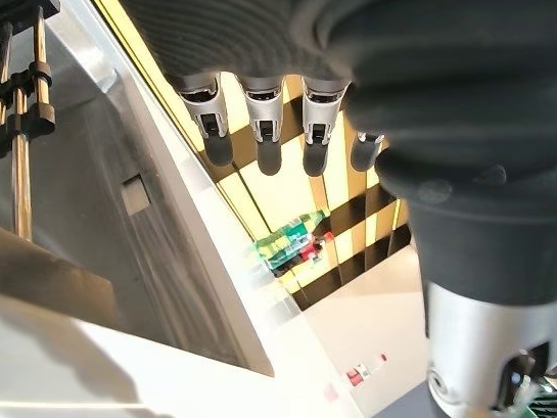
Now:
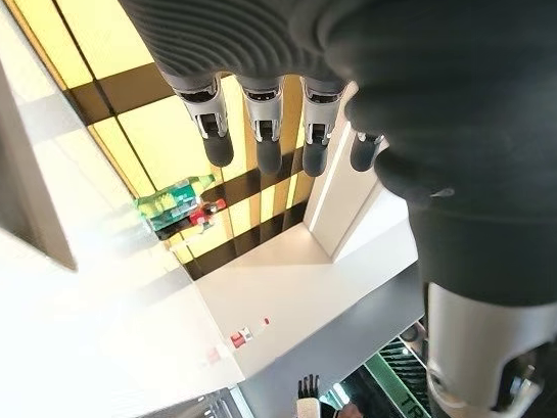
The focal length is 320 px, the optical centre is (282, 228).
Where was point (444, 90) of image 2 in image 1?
on the gripper
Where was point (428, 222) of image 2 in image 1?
on the gripper
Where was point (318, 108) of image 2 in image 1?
on the gripper
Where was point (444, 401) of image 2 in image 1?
on the gripper
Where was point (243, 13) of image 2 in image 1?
on the gripper
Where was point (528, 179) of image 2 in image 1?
on the gripper
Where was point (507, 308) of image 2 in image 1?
on the gripper
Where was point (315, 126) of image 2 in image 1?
on the gripper
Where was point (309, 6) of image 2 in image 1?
on the gripper
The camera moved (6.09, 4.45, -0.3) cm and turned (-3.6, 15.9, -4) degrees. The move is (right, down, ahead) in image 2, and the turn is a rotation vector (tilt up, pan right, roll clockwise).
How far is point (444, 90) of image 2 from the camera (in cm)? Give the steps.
Same point in image 1: it moves with the camera, so can't triangulate
Depth: about 5.7 cm
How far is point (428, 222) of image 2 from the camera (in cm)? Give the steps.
Same point in image 1: it moves with the camera, so can't triangulate
Depth: about 8.0 cm
